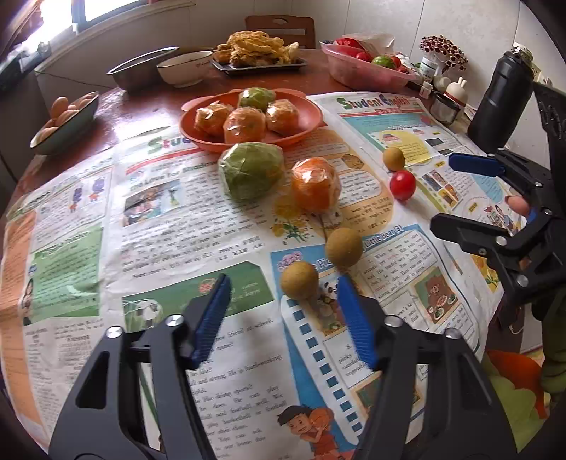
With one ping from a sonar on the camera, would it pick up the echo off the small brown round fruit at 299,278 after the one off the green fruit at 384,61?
No.

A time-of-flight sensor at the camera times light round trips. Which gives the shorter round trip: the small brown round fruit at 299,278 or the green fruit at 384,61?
The small brown round fruit.

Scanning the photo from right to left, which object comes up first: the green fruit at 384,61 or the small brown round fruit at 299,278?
The green fruit.

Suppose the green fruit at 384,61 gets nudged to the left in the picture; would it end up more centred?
Yes.

